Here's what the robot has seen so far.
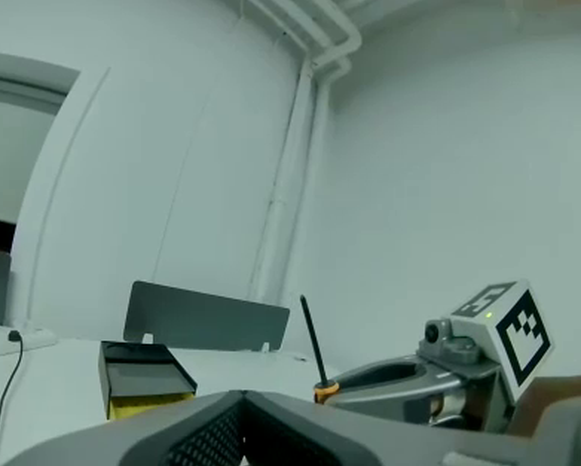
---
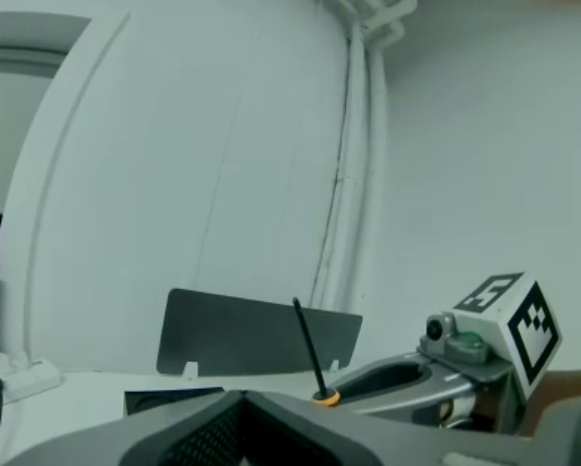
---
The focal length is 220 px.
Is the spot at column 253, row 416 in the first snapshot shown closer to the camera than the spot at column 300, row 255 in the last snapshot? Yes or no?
Yes.
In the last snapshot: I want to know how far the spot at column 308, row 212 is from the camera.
~93.2 centimeters.
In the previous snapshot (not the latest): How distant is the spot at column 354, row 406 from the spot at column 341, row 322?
~107.2 centimeters.
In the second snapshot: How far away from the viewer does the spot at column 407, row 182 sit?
~112.3 centimeters.
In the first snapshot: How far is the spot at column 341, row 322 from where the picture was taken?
~112.5 centimeters.
